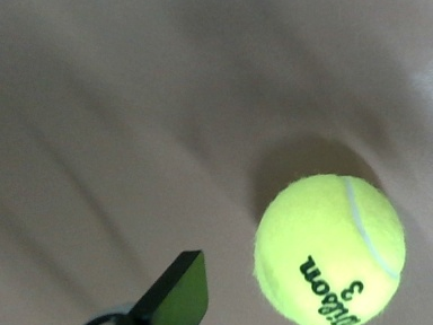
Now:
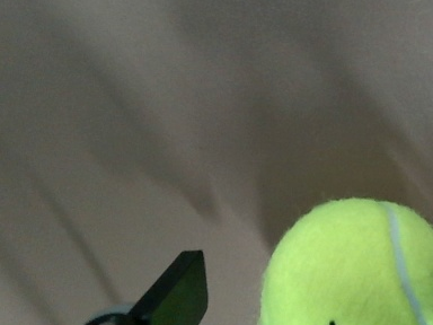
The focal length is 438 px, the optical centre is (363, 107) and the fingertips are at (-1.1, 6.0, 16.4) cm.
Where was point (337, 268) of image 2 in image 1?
[310, 220]
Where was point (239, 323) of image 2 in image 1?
[241, 298]
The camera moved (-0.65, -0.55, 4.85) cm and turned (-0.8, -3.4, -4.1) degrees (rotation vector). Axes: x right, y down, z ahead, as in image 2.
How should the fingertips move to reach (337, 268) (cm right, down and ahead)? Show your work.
Match in image 1: (310, 220)
Lens distortion: small
Without the rotation = (310, 220) rotated by (0.8, 3.4, 4.1) degrees = (329, 210)
Disparity in y = 210 - 268 = -58 px
Pixels from centre = 210 - 107 = 103 px
Depth = (focal length * move down - pixels from centre * move ahead) / disparity = (438 * (-0.55) - 103 * 4.85) / (-58) = (-240.9 - 499.55) / (-58) = -740.45 / (-58) = 12.8 cm
Right of the camera = (x - centre x) * depth / focal length = (337 - 363) * 12.8 / 438 = -0.8 cm
Down from the camera = (y - centre y) * depth / focal length = (268 - 107) * 12.8 / 438 = 4.7 cm
Offset = (right, down, depth) - fingertips = (-0.8, 4.7, 12.8) - (-1.1, 6.0, 16.4) = (0.3, -1.3, -3.6) cm
Would closing now pinch that exact spot? maybe
